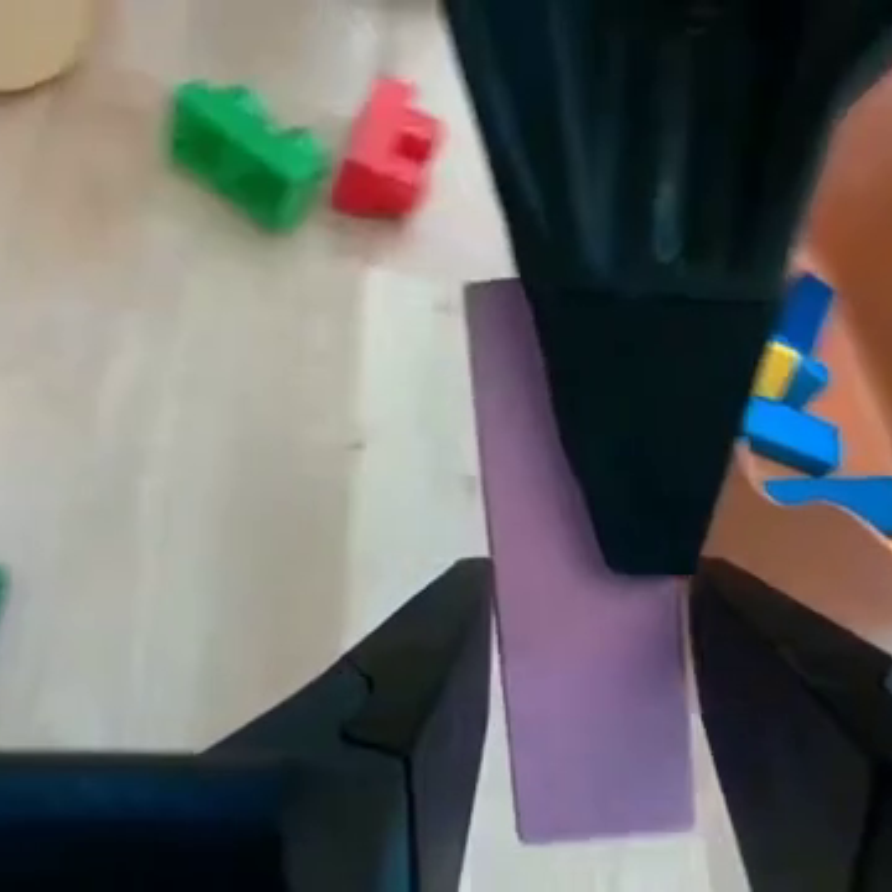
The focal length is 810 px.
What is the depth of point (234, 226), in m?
0.348
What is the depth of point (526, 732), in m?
0.102
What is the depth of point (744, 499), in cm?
29.4
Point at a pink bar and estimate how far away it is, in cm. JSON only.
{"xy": [590, 620], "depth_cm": 10.1}
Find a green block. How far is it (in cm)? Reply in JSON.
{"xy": [253, 159], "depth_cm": 33.3}
